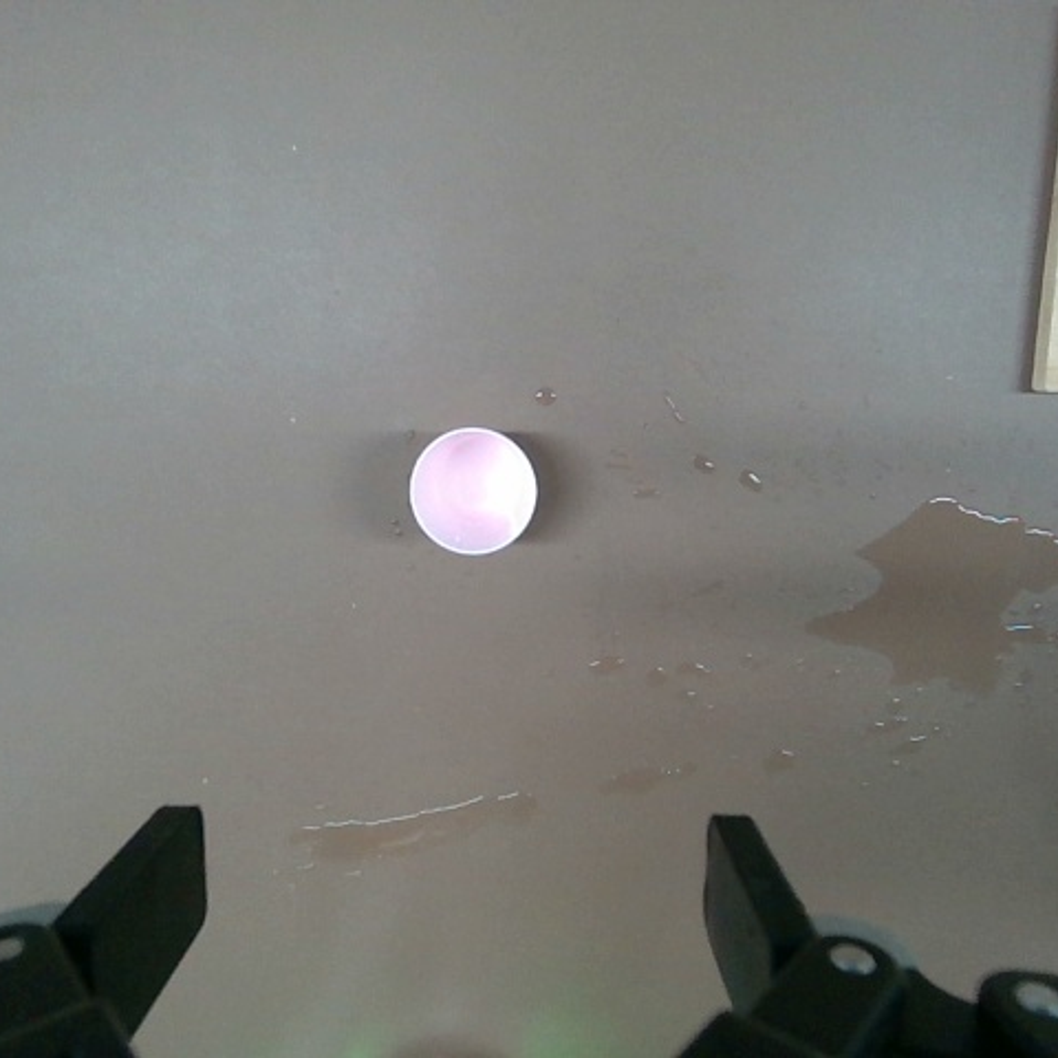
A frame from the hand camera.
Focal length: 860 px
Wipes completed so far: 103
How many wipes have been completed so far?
103 wipes

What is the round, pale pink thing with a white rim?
A cup

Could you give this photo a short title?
Pink Cup Amid Spilled Liquid

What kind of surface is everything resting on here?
It's a smooth, plain grey-brown surface with wet patches on it.

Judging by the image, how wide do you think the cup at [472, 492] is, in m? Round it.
0.08 meters

